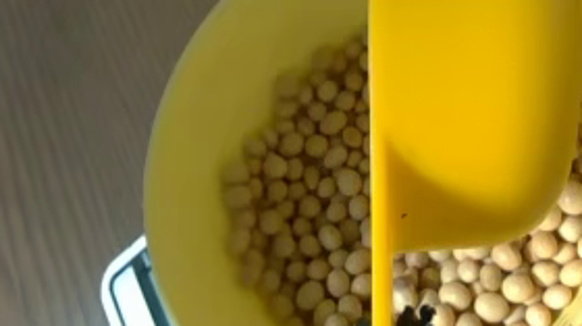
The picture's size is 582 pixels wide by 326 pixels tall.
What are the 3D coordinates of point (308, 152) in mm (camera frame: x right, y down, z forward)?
(6, -3, 192)

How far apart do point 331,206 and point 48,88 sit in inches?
7.37

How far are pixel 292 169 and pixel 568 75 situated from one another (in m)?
0.104

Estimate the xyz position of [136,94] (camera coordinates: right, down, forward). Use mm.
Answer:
(-64, -29, 295)

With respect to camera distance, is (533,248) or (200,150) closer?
(533,248)

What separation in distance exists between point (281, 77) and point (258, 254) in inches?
1.98

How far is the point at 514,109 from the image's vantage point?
95 mm

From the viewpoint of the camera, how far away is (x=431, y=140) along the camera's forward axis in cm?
9.6

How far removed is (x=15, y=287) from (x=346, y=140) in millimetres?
184

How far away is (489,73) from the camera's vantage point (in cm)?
9.5

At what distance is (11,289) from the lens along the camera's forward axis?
0.304m

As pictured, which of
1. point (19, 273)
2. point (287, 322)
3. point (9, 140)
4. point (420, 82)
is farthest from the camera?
point (9, 140)

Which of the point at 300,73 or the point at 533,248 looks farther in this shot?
the point at 300,73

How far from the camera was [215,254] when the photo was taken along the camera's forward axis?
7.08 inches

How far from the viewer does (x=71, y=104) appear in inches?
12.28

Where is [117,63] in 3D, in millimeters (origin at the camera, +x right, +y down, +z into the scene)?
(-74, -44, 304)

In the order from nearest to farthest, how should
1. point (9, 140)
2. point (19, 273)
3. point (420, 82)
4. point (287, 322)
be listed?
point (420, 82), point (287, 322), point (19, 273), point (9, 140)

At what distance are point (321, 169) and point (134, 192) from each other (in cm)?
11.8

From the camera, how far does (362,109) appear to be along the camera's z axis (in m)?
0.189

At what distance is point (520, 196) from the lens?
0.098 metres

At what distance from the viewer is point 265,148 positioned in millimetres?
194

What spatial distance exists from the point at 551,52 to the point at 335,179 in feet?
0.321
